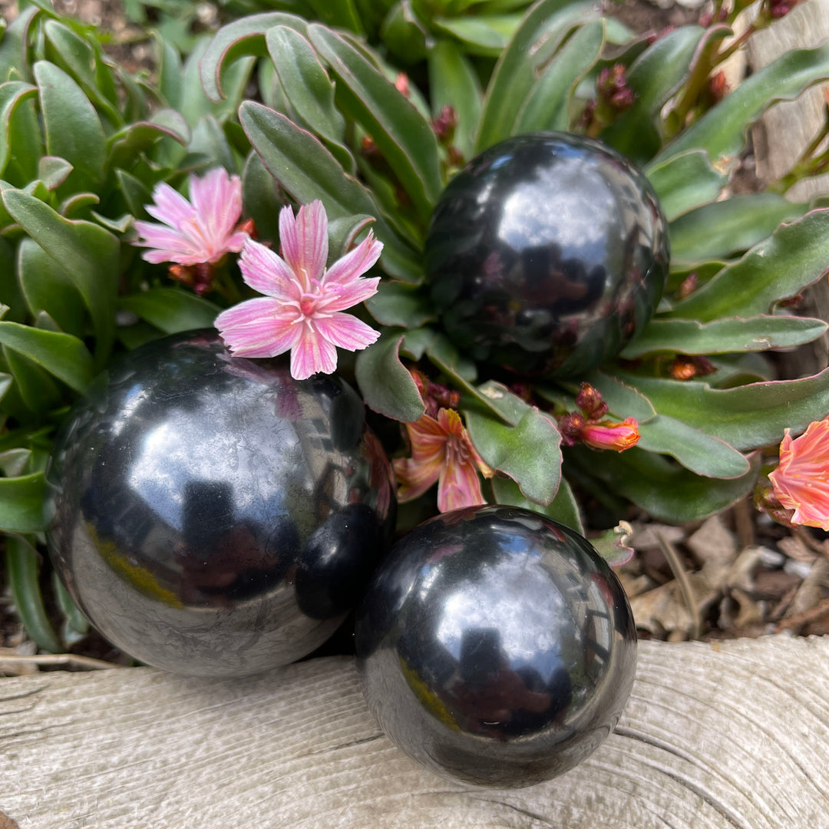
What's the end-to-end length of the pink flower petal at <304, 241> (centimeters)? 1.5 cm
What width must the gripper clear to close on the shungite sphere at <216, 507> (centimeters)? 5.8 cm
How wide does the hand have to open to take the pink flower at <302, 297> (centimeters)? 2.7 cm
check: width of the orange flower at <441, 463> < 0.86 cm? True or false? false
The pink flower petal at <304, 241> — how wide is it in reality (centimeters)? 0.8 cm
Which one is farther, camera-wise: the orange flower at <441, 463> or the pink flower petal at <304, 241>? the orange flower
